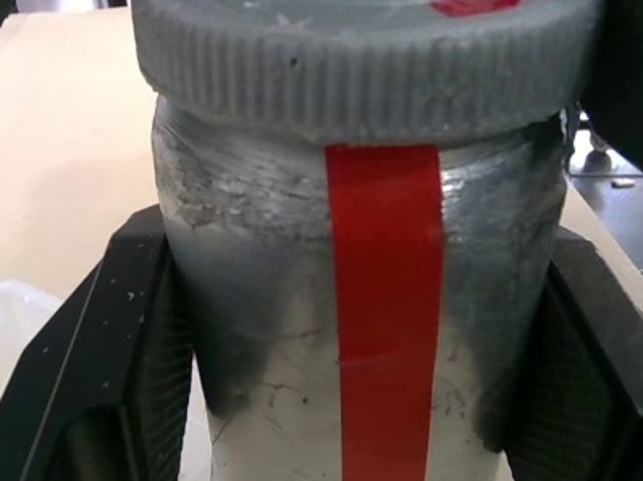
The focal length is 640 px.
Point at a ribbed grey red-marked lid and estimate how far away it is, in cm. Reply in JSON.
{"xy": [244, 28], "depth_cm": 5.4}
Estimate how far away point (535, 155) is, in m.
0.060
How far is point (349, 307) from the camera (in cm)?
6.1
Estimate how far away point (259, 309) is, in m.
0.064
